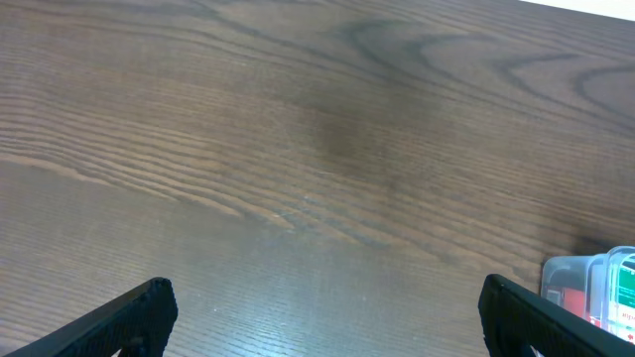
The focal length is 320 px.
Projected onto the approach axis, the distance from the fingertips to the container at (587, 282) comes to 0.152 m.
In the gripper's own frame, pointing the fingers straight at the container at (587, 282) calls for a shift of 0.248 m to the right and 0.143 m down.
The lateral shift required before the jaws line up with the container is 0.248 m to the right.
